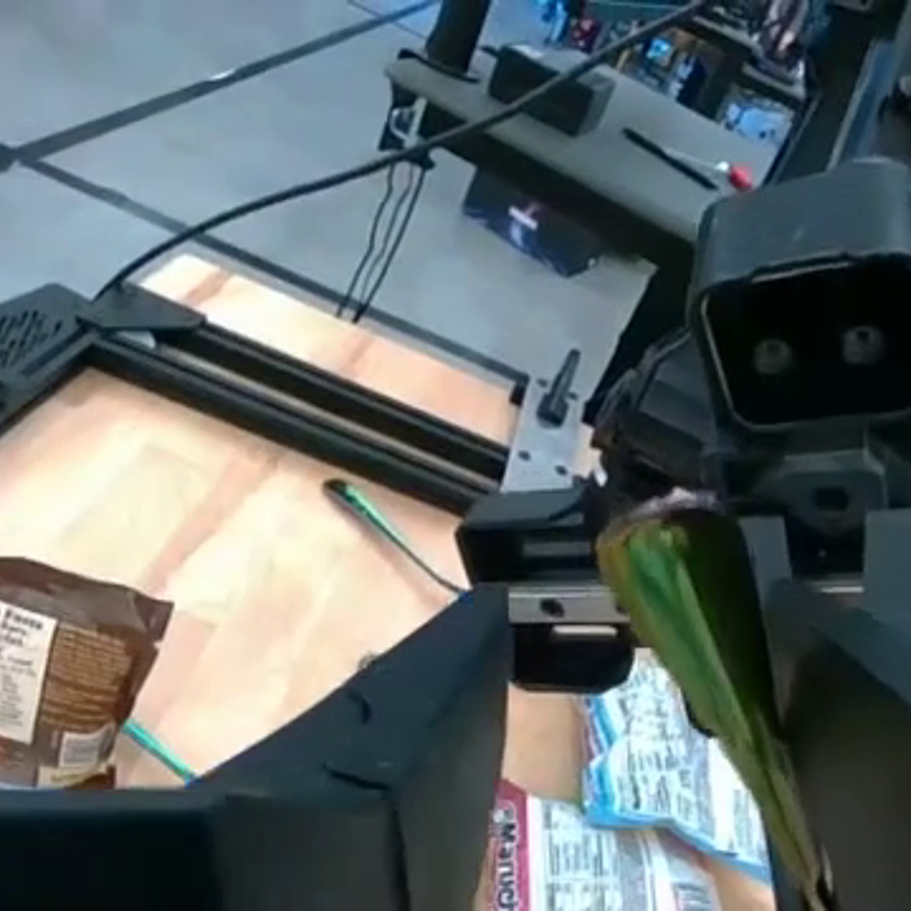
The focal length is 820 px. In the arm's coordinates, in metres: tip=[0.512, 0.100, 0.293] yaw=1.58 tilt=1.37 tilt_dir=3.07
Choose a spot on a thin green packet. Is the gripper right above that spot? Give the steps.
Thin green packet: pixel (697, 621)
Where the gripper would land: below the image
Gap right in the image ≈ 0.003 m
Gap up in the image ≈ -0.010 m (measured parallel to the ground, though from here the point appears above the landing spot)
Image right, in the arm's axes = (cos(yaw), sin(yaw)) = (cos(1.58), sin(1.58)) = (-0.009, 1.000)
Image up, in the arm's axes = (-sin(yaw), cos(yaw)) = (-1.000, -0.009)
Move = gap right × image right + gap up × image up = 0.003 × (-0.009, 1.000) + (-0.010) × (-1.000, -0.009) = (0.010, 0.003) m
Target = tip + move = (0.512, 0.100) + (0.010, 0.003) = (0.522, 0.103) m
Length of the move = √(0.010² + 0.003²) = 0.010 m
Lined up (within 0.02 m)? 0.010 < 0.02, so yes
